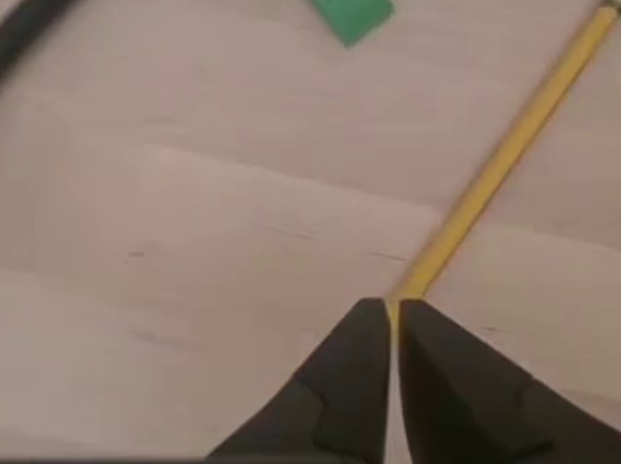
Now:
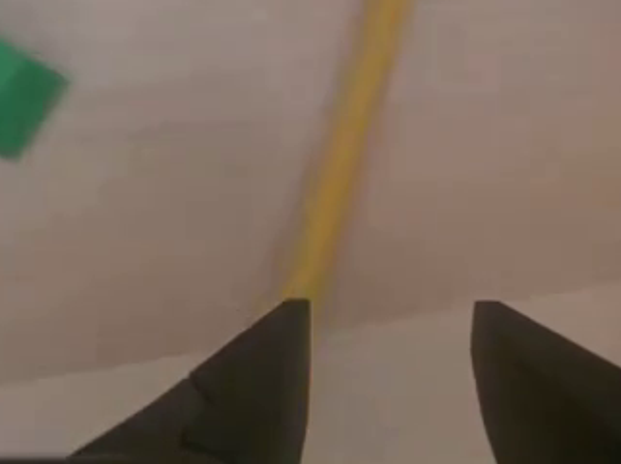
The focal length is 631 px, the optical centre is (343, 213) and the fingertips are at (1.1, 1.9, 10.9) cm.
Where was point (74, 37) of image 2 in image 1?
out of view
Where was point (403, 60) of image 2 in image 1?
[596, 69]
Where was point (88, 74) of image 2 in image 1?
[406, 11]
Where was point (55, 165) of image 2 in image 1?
[366, 61]
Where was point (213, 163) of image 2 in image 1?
[456, 91]
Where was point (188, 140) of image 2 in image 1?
[447, 71]
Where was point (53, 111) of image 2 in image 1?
[379, 26]
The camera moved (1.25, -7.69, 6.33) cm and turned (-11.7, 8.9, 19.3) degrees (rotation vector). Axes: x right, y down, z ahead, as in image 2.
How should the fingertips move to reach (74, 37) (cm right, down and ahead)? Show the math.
Match in image 1: out of view, so can't triangulate
Estimated depth: about 12.3 cm
Right of the camera = (x - centre x) * depth / focal length = (74 - 343) * 12.3 / 631 = -5.2 cm
Down from the camera = (y - centre y) * depth / focal length = (37 - 213) * 12.3 / 631 = -3.4 cm
From the fingertips = (right, down, depth) - fingertips = (-5.2, -3.4, 12.3) - (1.1, 1.9, 10.9) = (-6.3, -5.3, 1.4) cm
Between the fingers? no
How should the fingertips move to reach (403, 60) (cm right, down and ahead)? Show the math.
Match in image 1: (596, 69)
Lens distortion: small
Without the rotation = (596, 69) rotated by (11.7, -8.9, -19.3) degrees = (420, -128)
Disparity in y = -128 - 60 = -188 px
Pixels from centre = -128 - 213 = -341 px
Depth = (focal length * move down - pixels from centre * move ahead) / disparity = (631 * (-7.69) - (-341) * 6.33) / (-188) = (-4852.39 - (-2158.53)) / (-188) = -2693.86 / (-188) = 14.3 cm
Right of the camera = (x - centre x) * depth / focal length = (403 - 343) * 14.3 / 631 = 1.4 cm
Down from the camera = (y - centre y) * depth / focal length = (60 - 213) * 14.3 / 631 = -3.5 cm
From the fingertips = (right, down, depth) - fingertips = (1.4, -3.5, 14.3) - (1.1, 1.9, 10.9) = (0.3, -5.4, 3.4) cm
Between the fingers? no
